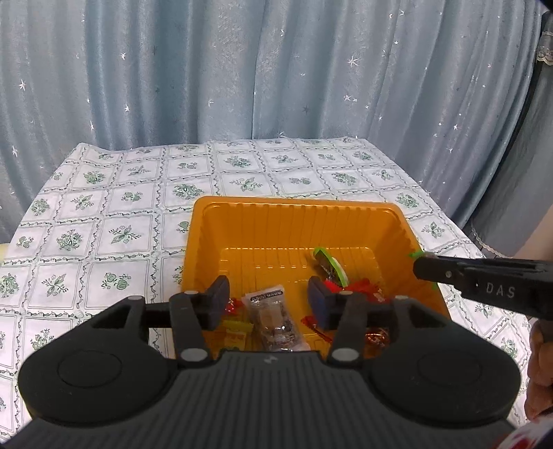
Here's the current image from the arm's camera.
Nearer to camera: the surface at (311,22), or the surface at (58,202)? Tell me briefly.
The surface at (58,202), it seems.
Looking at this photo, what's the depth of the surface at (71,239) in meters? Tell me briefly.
About 0.305 m from the camera.
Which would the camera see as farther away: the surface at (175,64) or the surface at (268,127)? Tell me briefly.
That would be the surface at (268,127).
